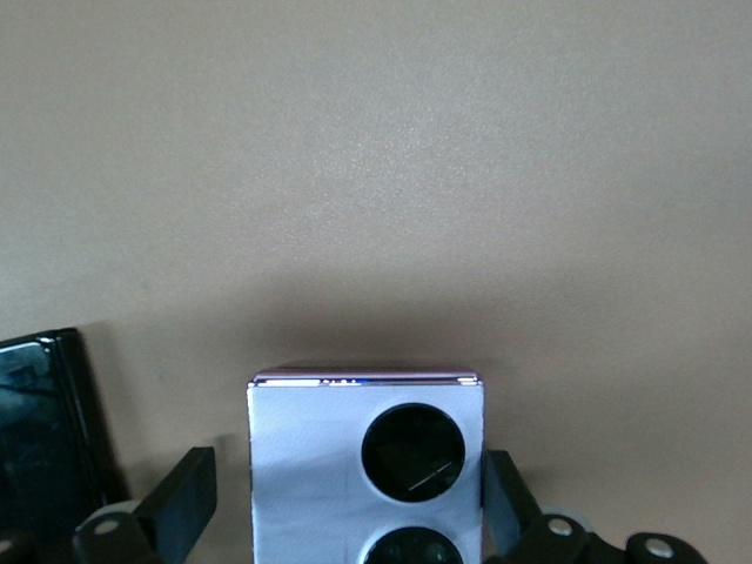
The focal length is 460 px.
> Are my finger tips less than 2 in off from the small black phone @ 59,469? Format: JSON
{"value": false}
